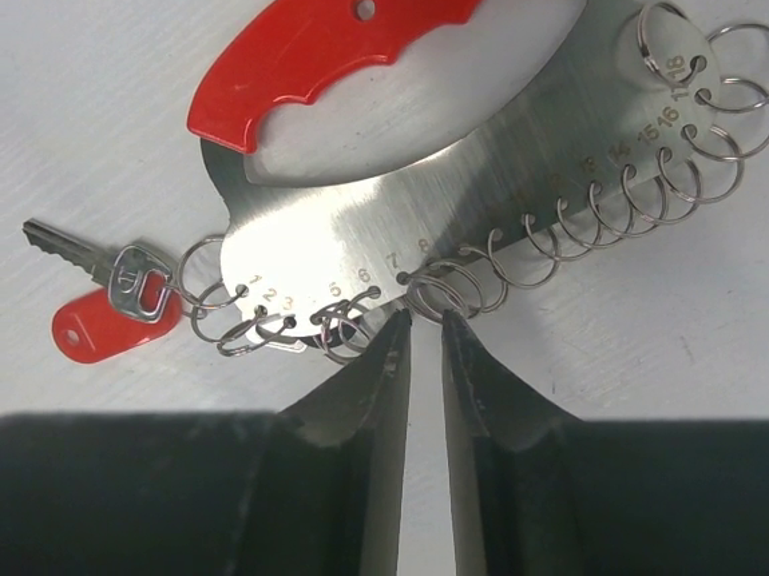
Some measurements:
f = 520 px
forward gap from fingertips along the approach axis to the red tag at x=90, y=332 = 1.1 centimetres
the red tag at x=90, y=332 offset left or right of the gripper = Left by 11.2 centimetres
